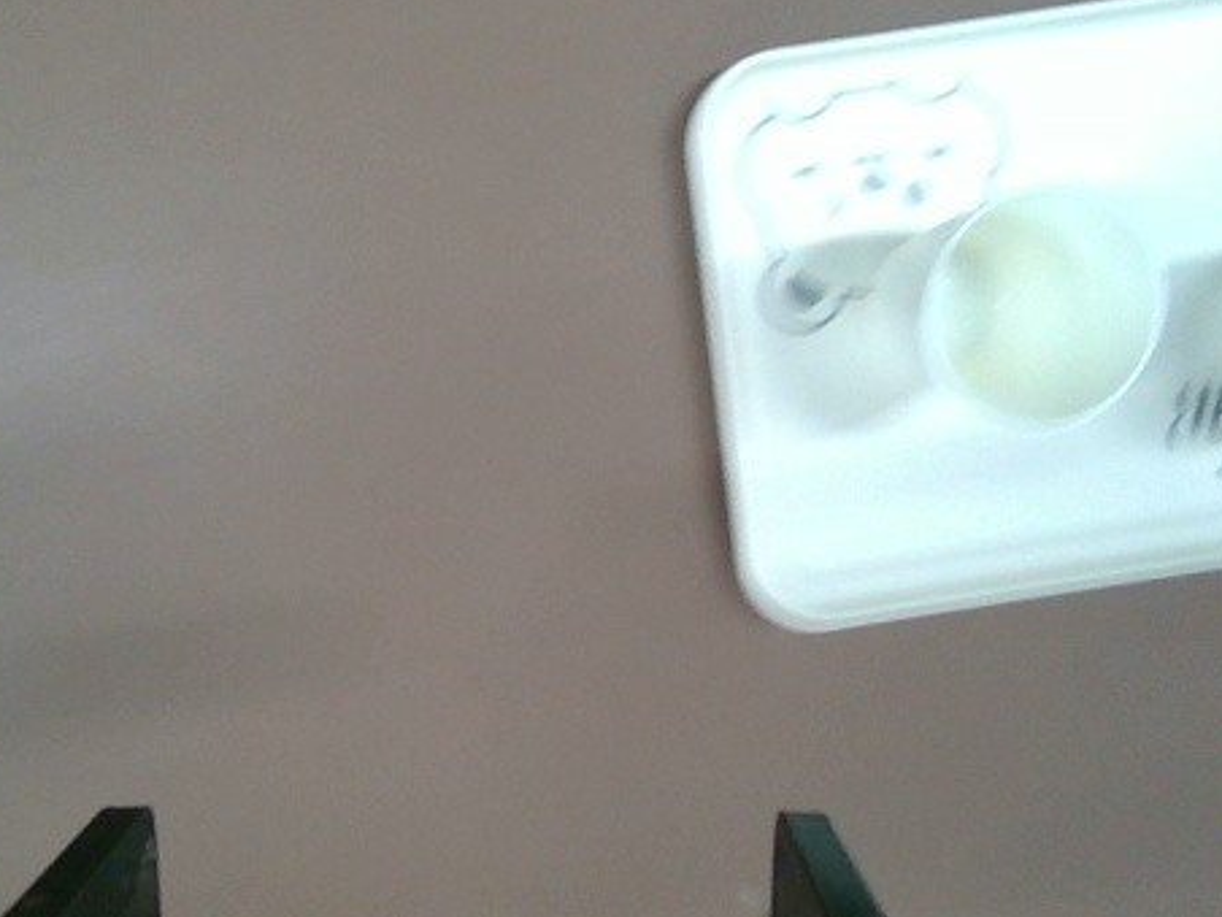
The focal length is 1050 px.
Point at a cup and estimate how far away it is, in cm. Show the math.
Position in the image: (1023, 309)
Edges: (816, 366), (1163, 279)
Apparent size = √((1163 - 816)² + (366 - 279)²) = 358 px
True size ≈ 14.0 cm
Depth = focal length × true size / apparent size = 1050 × 14.0 / 358 = 41.1 cm
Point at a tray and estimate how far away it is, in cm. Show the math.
Position in the image: (1220, 106)
Edges: (1023, 15), (1109, 582)
Apparent size = √((1109 - 1023)² + (582 - 15)²) = 573 px
True size ≈ 22.5 cm
Depth = focal length × true size / apparent size = 1050 × 22.5 / 573 = 41.2 cm
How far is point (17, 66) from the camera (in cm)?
38.8
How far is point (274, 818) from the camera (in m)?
0.438
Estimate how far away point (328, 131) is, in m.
0.394
